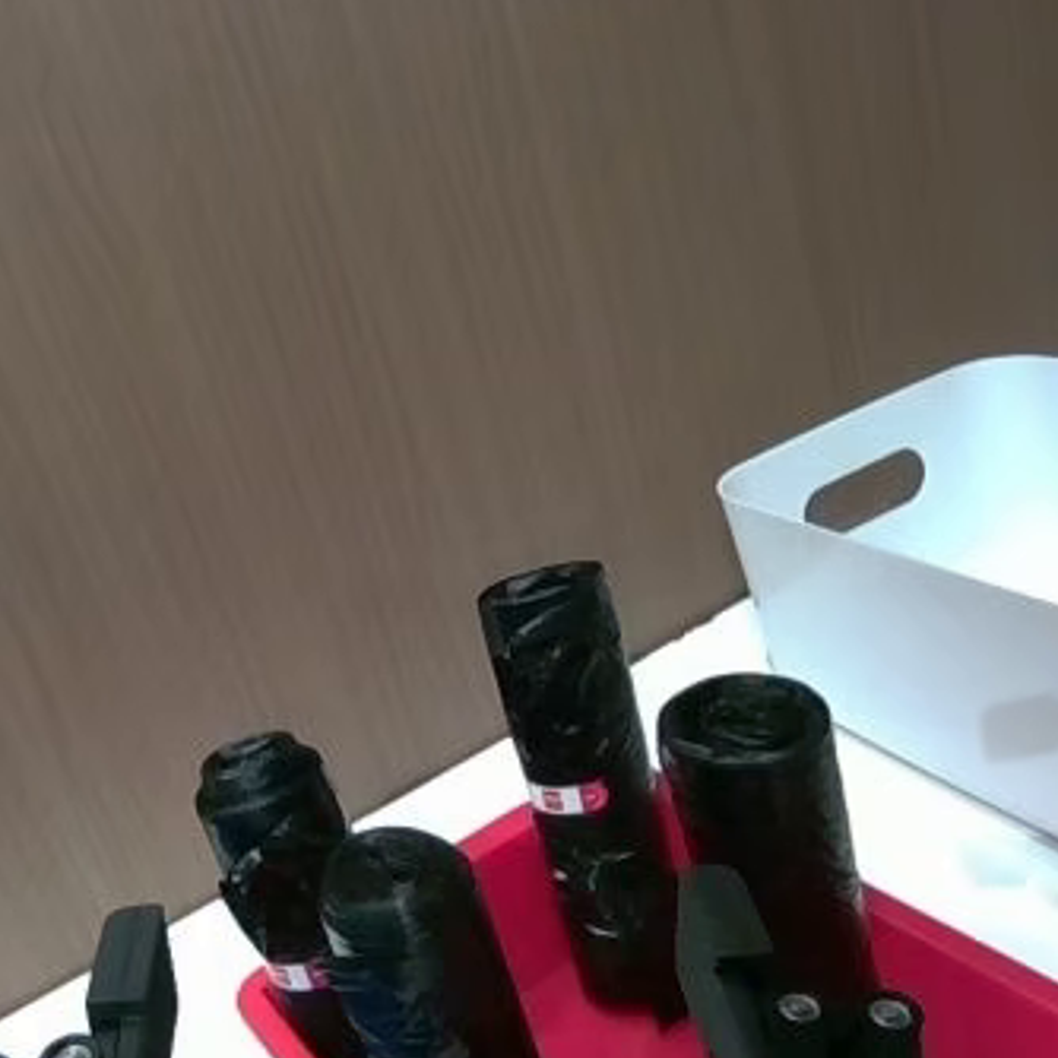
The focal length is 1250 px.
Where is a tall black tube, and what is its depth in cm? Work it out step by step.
Location: (419, 970)
Endpoints: (366, 1043), (515, 989)
Size in pixels = sqrt((515 - 366)**2 + (1043 - 989)**2) = 158 px
Physical size ~ 4.0 cm
Depth = focal length * physical size / size in pixels = 1250 * 4.0 / 158 = 31.6 cm
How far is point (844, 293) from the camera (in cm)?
71.9
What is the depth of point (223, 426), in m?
0.573
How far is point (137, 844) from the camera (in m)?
0.593
